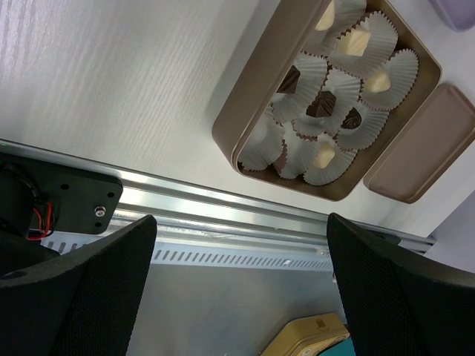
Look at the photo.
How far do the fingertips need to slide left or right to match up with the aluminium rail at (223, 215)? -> Left by 0.9 inches.
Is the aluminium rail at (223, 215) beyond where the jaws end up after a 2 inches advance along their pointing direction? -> Yes.
